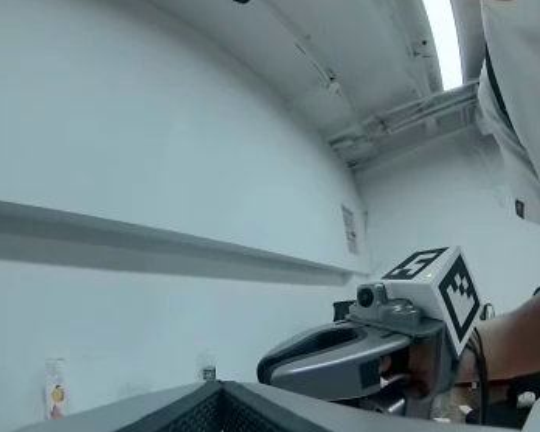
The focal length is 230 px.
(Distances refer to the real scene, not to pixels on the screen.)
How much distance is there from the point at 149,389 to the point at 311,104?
2659 millimetres

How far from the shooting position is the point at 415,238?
9.122 feet

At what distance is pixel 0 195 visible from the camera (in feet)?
1.410

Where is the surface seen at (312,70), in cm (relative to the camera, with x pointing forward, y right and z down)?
(206.5, 41.1, -129.3)

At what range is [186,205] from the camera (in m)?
0.989

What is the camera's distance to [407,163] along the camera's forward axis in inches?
119.62

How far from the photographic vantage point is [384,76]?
230.2 centimetres

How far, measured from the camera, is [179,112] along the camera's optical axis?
1136mm

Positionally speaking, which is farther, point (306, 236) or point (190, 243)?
point (306, 236)

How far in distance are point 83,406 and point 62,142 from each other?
972mm

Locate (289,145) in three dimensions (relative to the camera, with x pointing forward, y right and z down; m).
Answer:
(2.017, 0.168, -0.588)

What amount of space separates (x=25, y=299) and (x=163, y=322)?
0.561m

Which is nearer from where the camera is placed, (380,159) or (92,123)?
(92,123)

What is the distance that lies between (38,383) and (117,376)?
0.299m

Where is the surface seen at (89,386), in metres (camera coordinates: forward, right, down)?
(0.531, -0.629, 0.590)

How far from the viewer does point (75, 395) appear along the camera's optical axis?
1.569 ft

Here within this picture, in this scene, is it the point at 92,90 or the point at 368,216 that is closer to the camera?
the point at 92,90

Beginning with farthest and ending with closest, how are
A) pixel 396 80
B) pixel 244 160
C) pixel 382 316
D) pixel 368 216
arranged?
pixel 368 216, pixel 396 80, pixel 244 160, pixel 382 316

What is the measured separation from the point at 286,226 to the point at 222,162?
23.48 inches

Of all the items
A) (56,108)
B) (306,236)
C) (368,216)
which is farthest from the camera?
(368,216)

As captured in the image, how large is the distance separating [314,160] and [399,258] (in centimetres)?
162.7

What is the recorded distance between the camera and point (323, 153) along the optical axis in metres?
2.659

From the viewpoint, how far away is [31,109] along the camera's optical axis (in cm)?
56.7
